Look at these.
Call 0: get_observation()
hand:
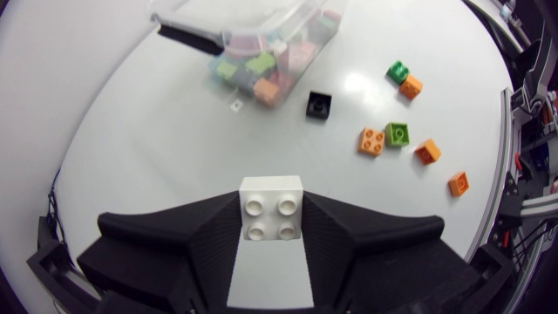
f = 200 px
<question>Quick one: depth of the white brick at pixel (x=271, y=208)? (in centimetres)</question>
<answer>Approx. 10.3 cm</answer>
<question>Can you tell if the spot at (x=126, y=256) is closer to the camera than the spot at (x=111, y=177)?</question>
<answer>Yes</answer>
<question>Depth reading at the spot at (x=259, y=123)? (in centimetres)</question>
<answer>Approx. 28.6 cm</answer>
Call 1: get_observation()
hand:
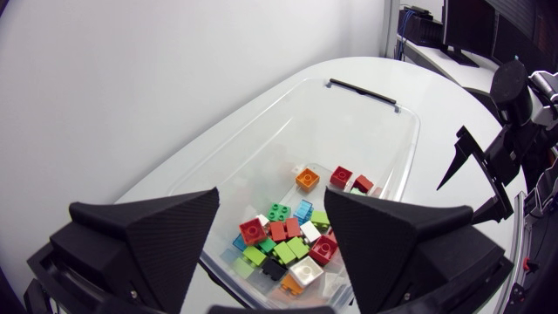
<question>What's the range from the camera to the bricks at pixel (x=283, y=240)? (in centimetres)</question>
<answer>Approx. 26.8 cm</answer>
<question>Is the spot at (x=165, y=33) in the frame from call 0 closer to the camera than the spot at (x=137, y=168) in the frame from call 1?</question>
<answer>Yes</answer>
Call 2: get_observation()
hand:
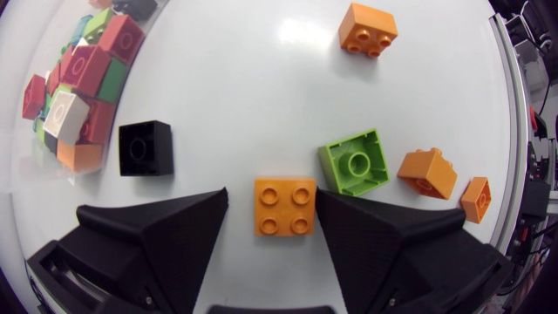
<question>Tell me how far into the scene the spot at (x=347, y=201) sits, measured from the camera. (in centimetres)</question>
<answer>Approx. 7.2 cm</answer>
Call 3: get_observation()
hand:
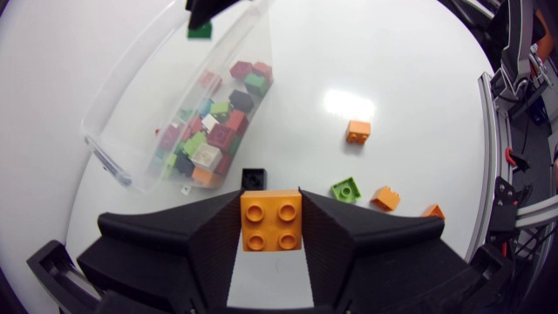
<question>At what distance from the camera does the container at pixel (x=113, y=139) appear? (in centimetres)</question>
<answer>Approx. 22.4 cm</answer>
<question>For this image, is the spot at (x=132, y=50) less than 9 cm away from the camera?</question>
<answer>No</answer>
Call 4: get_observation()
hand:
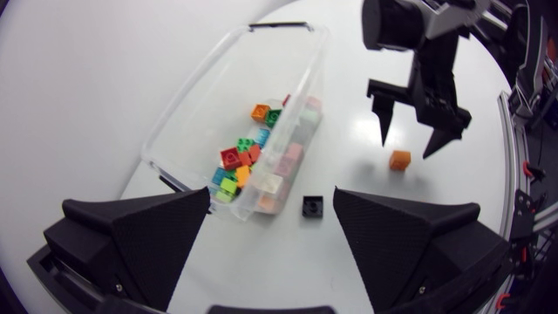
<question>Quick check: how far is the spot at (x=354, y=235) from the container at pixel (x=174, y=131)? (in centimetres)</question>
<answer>Approx. 27.1 cm</answer>
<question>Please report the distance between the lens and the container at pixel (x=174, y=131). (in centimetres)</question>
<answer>Approx. 27.2 cm</answer>
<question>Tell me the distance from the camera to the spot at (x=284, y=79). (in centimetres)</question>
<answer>Approx. 38.6 cm</answer>
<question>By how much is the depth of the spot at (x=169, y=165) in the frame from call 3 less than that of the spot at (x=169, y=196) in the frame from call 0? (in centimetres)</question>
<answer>10.9 cm</answer>
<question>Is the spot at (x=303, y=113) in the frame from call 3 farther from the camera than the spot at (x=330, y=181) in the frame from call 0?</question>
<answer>Yes</answer>
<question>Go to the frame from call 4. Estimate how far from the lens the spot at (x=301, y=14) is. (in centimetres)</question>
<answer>Approx. 63.1 cm</answer>
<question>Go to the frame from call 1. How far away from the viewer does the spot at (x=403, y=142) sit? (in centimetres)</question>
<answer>Approx. 21.9 cm</answer>
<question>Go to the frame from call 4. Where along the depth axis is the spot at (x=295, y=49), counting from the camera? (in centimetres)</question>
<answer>Approx. 30.6 cm</answer>
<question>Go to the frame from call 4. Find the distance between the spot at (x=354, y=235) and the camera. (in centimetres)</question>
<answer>Approx. 8.5 cm</answer>
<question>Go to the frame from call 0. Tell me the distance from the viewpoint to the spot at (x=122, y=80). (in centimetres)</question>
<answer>Approx. 36.4 cm</answer>
